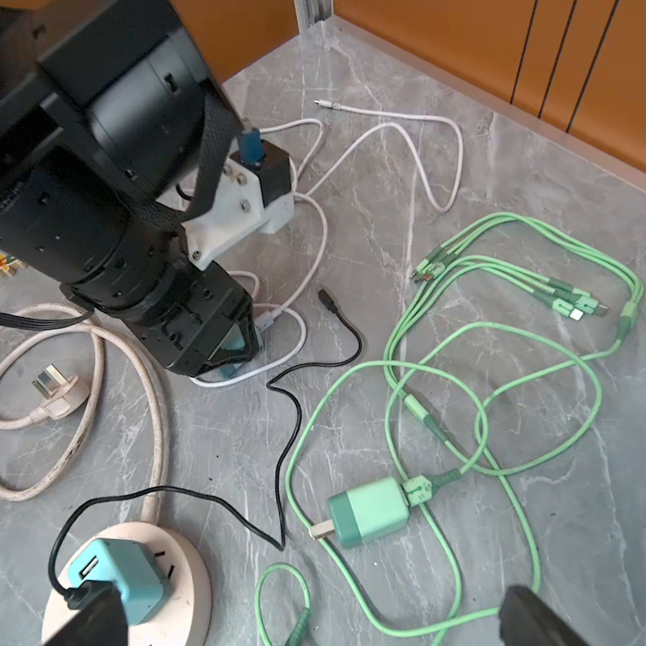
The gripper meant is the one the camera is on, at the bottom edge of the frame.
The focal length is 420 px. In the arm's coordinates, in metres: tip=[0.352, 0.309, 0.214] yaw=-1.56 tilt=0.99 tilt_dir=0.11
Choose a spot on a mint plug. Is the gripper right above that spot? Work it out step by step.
Mint plug: pixel (367, 509)
Where the gripper would land: (363, 621)
Offset right in the image ≈ 0.008 m
Offset up in the image ≈ 0.054 m
Image right, in the arm's axes = (cos(yaw), sin(yaw)) = (cos(-1.56), sin(-1.56)) = (0.011, -1.000)
Image up, in the arm's axes = (-sin(yaw), cos(yaw)) = (1.000, 0.011)
Move = offset right · image right + offset up · image up = 0.008 · (0.011, -1.000) + 0.054 · (1.000, 0.011) = (0.054, -0.007) m
Target = tip + move = (0.352, 0.309) + (0.054, -0.007) = (0.406, 0.302) m
Length of the move = √(0.054² + (-0.007)²) = 0.054 m
Lined up (within 0.02 m)? 0.054 ≥ 0.02, so no
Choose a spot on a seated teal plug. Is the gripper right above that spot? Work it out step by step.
Seated teal plug: pixel (114, 576)
Where the gripper would land: (363, 621)
Offset right in the image ≈ -0.127 m
Offset up in the image ≈ 0.018 m
Image right, in the arm's axes = (cos(yaw), sin(yaw)) = (cos(-1.56), sin(-1.56)) = (0.011, -1.000)
Image up, in the arm's axes = (-sin(yaw), cos(yaw)) = (1.000, 0.011)
Move = offset right · image right + offset up · image up = -0.127 · (0.011, -1.000) + 0.018 · (1.000, 0.011) = (0.017, 0.127) m
Target = tip + move = (0.352, 0.309) + (0.017, 0.127) = (0.369, 0.436) m
Length of the move = √(0.017² + 0.127²) = 0.128 m
Lined up (within 0.02 m)? 0.128 ≥ 0.02, so no
